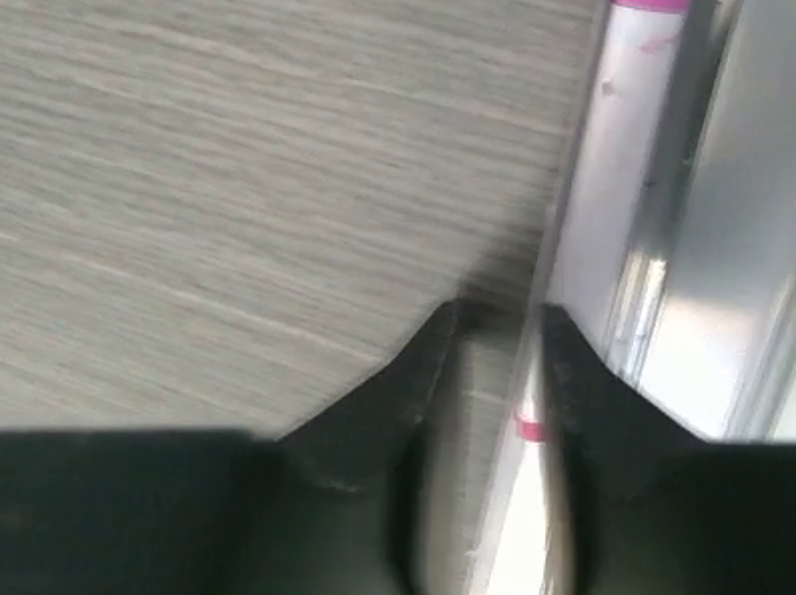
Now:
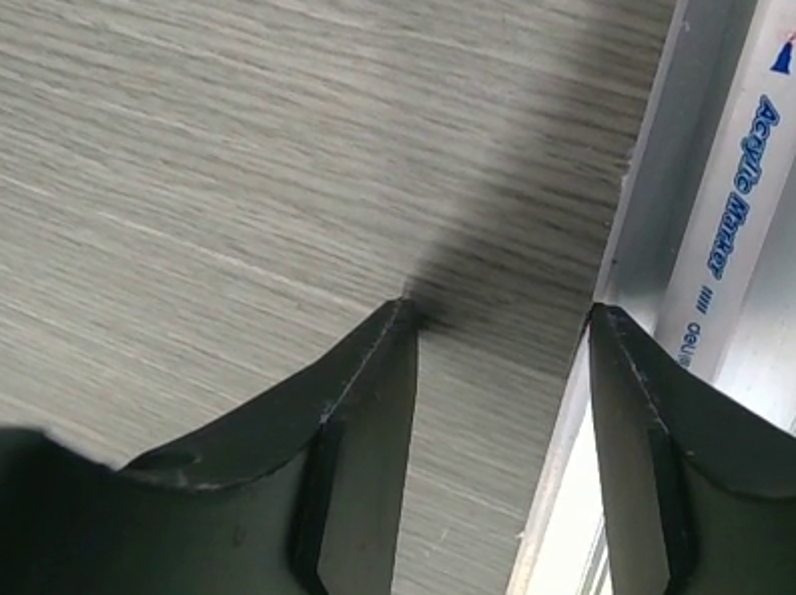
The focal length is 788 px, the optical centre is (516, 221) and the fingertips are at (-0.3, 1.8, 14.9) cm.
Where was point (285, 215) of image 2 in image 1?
[242, 252]
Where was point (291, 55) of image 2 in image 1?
[246, 103]
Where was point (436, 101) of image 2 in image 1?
[380, 142]
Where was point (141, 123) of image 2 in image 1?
[104, 169]
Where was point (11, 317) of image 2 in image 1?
out of view
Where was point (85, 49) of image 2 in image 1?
[52, 101]
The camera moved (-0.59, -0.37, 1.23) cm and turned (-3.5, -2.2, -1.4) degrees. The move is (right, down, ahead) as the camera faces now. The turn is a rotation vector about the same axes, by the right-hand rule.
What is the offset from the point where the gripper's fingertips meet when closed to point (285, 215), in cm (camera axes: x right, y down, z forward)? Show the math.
Match in image 1: (242, 252)
Lens distortion: small
Without the rotation = (242, 252) rotated by (3.5, 2.2, 1.4) degrees = (275, 198)
Disparity in y = 198 - 215 = -17 px
Pixels from centre = 198 - 221 = -23 px
Depth = (focal length * move down - pixels from centre * move ahead) / disparity = (788 * (-0.37) - (-23) * 1.23) / (-17) = (-291.56 - (-28.29)) / (-17) = -263.27 / (-17) = 15.5 cm
Right of the camera = (x - centre x) * depth / focal length = (285 - 516) * 15.5 / 788 = -4.5 cm
Down from the camera = (y - centre y) * depth / focal length = (215 - 221) * 15.5 / 788 = -0.1 cm
Offset = (right, down, depth) - fingertips = (-4.5, -0.1, 15.5) - (-0.3, 1.8, 14.9) = (-4.2, -1.9, 0.6) cm
Between the fingers? no
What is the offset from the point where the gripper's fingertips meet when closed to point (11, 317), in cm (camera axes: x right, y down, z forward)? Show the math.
Match in image 1: out of view, so can't triangulate
Depth by eye: about 19.8 cm
Right of the camera: about -12.9 cm
Down from the camera: about 2.4 cm
Offset = (right, down, depth) - fingertips = (-12.9, 2.4, 19.8) - (-0.3, 1.8, 14.9) = (-12.6, 0.6, 4.9) cm
Between the fingers? no
